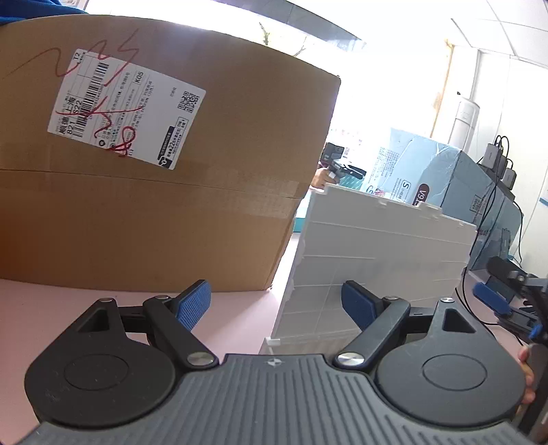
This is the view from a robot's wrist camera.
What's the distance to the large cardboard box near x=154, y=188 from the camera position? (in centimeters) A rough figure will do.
~21 centimeters.
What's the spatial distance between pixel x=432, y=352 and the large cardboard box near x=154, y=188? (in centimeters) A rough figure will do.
~23 centimeters.
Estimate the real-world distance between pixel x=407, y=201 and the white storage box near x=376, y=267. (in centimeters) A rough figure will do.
~28 centimeters.
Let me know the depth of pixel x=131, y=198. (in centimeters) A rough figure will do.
~21 centimeters.
